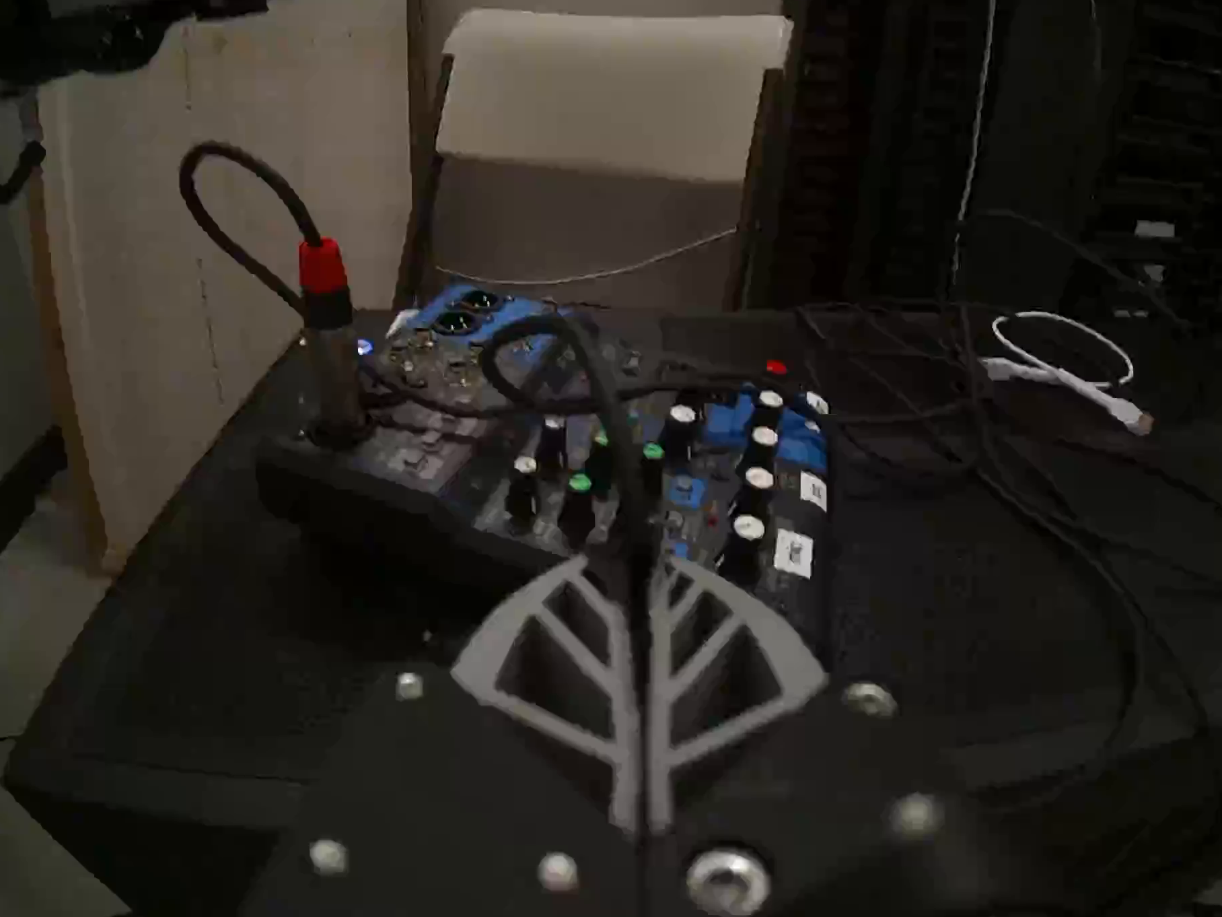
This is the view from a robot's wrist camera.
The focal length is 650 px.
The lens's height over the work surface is 182mm.
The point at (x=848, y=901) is 119mm above the work surface.
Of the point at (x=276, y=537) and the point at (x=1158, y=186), the point at (x=276, y=537) is lower.
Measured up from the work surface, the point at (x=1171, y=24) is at 219mm.
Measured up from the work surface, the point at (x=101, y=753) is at 0mm.
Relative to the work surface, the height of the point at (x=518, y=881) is 117mm.
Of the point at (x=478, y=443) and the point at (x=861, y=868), the point at (x=861, y=868) is higher.
